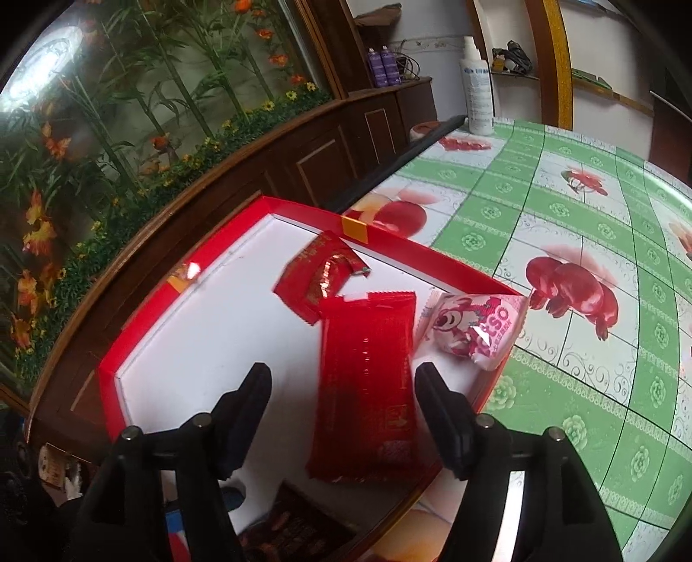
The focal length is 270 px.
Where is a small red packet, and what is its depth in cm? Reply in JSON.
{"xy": [316, 277], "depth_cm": 18.5}
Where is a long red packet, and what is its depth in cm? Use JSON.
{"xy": [368, 381], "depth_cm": 13.3}
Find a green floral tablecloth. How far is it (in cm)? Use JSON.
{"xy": [562, 260], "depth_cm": 15.8}
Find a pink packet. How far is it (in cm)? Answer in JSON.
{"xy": [472, 329], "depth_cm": 11.7}
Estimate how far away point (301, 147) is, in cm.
90.9
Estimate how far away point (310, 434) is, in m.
0.136
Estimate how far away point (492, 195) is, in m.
0.228
